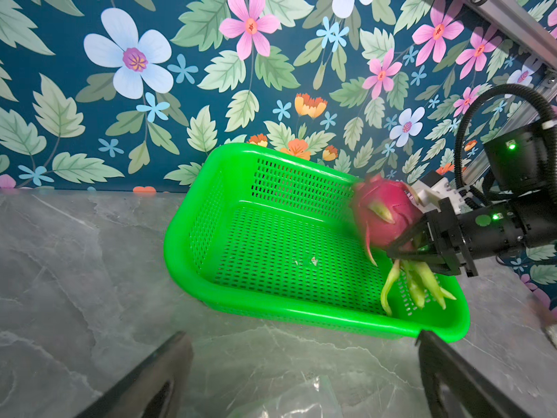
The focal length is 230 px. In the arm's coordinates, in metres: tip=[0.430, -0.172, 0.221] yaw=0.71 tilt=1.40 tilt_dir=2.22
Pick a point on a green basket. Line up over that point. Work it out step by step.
Green basket: pixel (265, 215)
Where the gripper would land: below the image
Gap right in the image ≈ -0.020 m
Gap up in the image ≈ 0.289 m
Image right, in the arm's axes = (cos(yaw), sin(yaw)) = (cos(0.71), sin(0.71)) = (0.758, 0.652)
Image up, in the arm's axes = (-sin(yaw), cos(yaw)) = (-0.652, 0.758)
Move = gap right × image right + gap up × image up = -0.020 × (0.758, 0.652) + 0.289 × (-0.652, 0.758) = (-0.204, 0.206) m
Target = tip + move = (0.430, -0.172) + (-0.204, 0.206) = (0.226, 0.034) m
Length of the move = √((-0.204)² + 0.206²) = 0.290 m
Already lined up (within 0.02 m)? 0.290 ≥ 0.02, so no
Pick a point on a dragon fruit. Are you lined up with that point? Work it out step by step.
Dragon fruit: pixel (386, 212)
Where the gripper would land: below the image
Gap right in the image ≈ 0.141 m
Gap up in the image ≈ 0.219 m
Image right, in the arm's axes = (cos(yaw), sin(yaw)) = (cos(0.71), sin(0.71)) = (0.758, 0.652)
Image up, in the arm's axes = (-sin(yaw), cos(yaw)) = (-0.652, 0.758)
Move = gap right × image right + gap up × image up = 0.141 × (0.758, 0.652) + 0.219 × (-0.652, 0.758) = (-0.036, 0.258) m
Target = tip + move = (0.430, -0.172) + (-0.036, 0.258) = (0.394, 0.086) m
Length of the move = √((-0.036)² + 0.258²) = 0.260 m
Lined up (within 0.02 m)? 0.260 ≥ 0.02, so no
